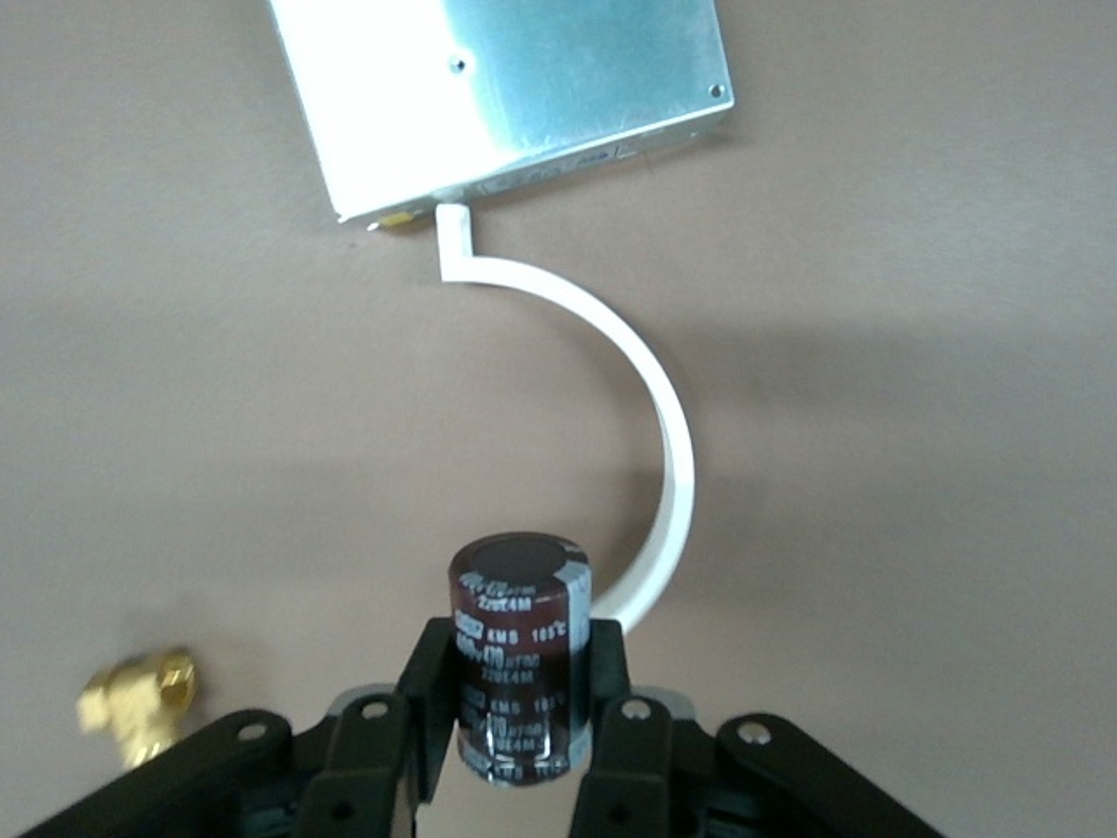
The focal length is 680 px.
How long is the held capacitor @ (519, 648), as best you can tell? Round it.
Around 5 cm, longest side.
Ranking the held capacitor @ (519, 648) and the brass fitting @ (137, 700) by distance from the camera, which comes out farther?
I think the brass fitting.
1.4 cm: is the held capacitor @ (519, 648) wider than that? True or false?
true
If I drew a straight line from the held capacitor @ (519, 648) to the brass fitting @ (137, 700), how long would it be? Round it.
It's about 22 cm.
